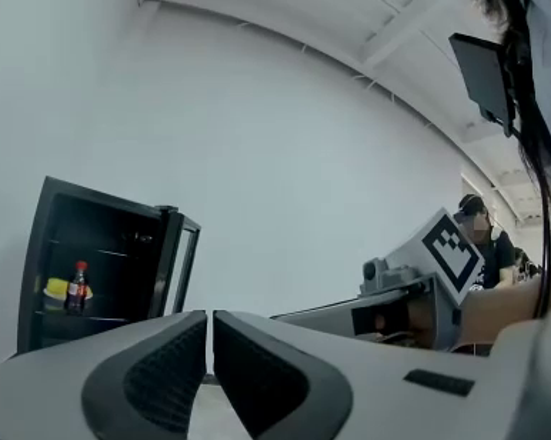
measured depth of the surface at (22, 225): 0.6 metres.
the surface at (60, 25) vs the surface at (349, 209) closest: The surface at (60, 25).
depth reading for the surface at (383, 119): 2.0 metres.
